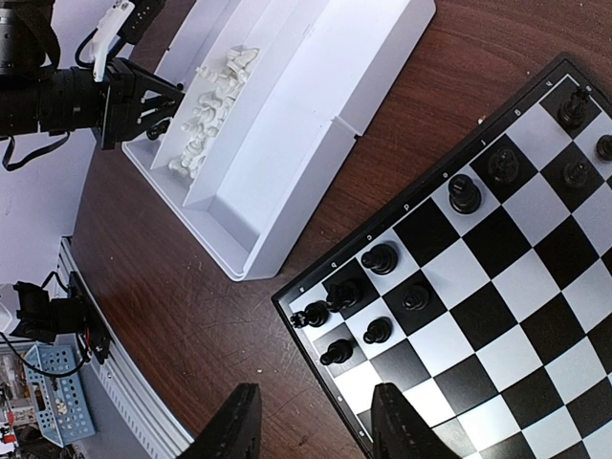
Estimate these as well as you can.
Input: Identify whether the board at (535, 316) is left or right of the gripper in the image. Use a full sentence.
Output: To line up with the board at (535, 316), the gripper must shift right.
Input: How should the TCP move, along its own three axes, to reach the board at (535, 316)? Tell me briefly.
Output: Move 12.8 cm right, 2.1 cm down and 5.6 cm forward.
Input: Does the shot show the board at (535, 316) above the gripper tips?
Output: Yes.
